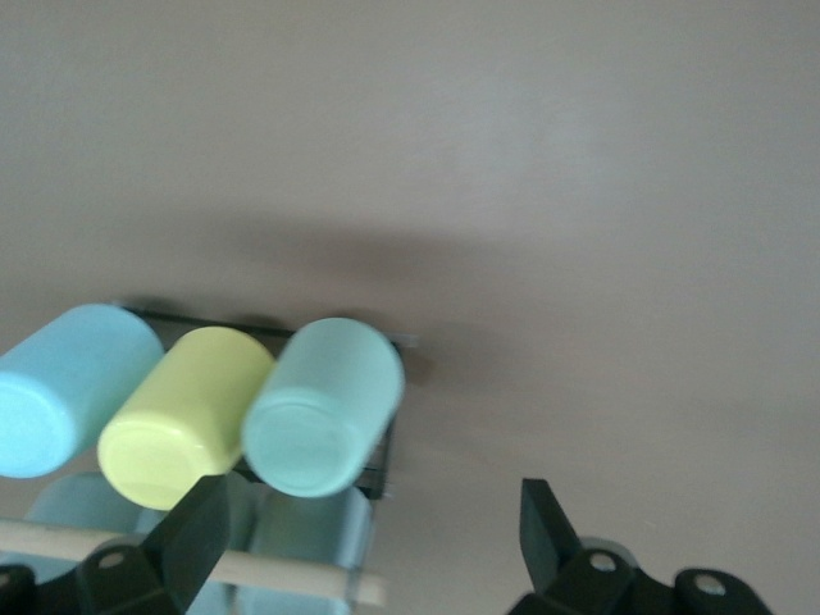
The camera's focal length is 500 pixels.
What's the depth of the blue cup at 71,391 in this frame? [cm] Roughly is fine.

The blue cup at 71,391 sits about 24 cm away.

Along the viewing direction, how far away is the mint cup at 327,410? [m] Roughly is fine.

I'd estimate 0.22 m.

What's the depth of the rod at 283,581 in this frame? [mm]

Approximately 225 mm.

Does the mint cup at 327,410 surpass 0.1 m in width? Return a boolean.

False

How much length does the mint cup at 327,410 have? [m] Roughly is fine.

Estimated 0.10 m.

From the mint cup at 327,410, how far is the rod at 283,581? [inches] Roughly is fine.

3 in

